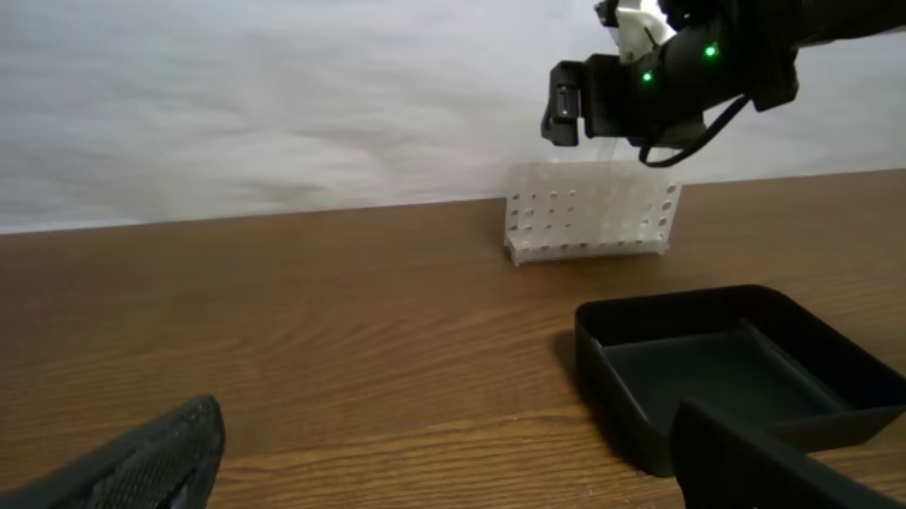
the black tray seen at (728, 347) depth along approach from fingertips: 24.0 cm
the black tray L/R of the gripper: right
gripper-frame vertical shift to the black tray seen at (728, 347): down: 16.1 cm
